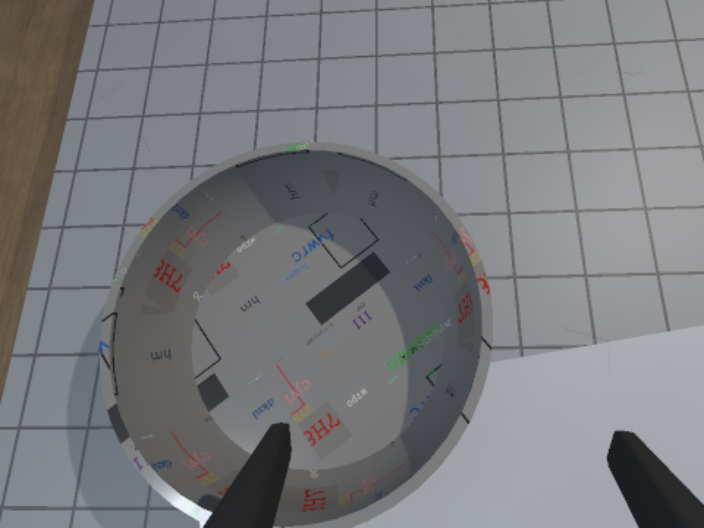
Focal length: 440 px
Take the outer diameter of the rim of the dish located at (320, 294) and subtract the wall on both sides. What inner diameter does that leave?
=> ~12.8 cm
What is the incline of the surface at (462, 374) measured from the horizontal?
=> ~76 degrees
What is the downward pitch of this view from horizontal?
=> ~71 degrees
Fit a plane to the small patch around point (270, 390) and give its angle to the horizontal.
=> ~0 degrees
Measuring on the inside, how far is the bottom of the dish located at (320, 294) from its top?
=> ~3.7 cm
